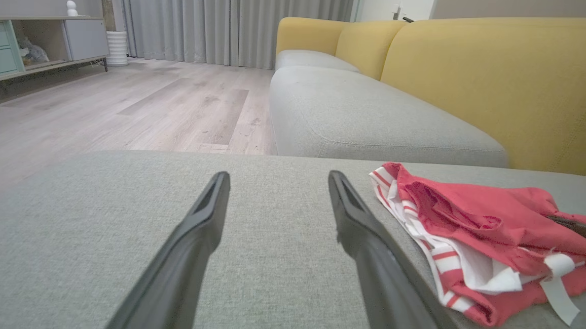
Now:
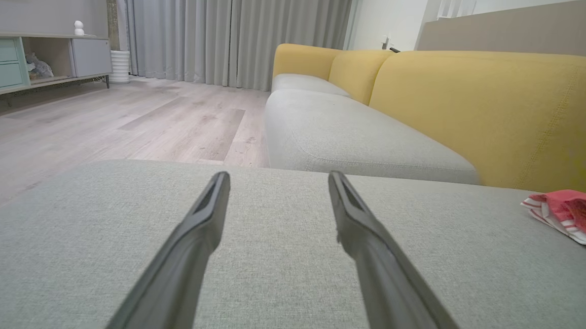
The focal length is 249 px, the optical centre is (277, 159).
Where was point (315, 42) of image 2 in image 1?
[320, 14]
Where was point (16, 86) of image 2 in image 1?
[11, 72]
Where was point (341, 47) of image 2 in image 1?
[348, 19]
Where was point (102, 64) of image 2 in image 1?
[98, 46]
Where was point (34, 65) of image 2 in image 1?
[28, 50]
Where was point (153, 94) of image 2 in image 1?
[153, 76]
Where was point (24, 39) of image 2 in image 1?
[14, 22]
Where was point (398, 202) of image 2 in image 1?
hidden
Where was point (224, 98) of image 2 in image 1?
[227, 78]
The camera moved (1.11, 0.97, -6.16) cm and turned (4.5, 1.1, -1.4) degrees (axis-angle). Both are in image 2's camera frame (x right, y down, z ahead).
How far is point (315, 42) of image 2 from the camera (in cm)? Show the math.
Same point in image 1: (320, 14)
Lens distortion: small
With the camera's turn undone = (320, 14) rotated by (-4.5, -1.1, 1.4) degrees = (317, 40)
Disparity in x = 317 - 315 = 2 px, too small to triangulate
Depth by eye ≈ 338.2 cm
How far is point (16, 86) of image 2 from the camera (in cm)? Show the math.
Same point in image 1: (11, 72)
Lens distortion: too large to triangulate
Depth by eye ≈ 153.1 cm
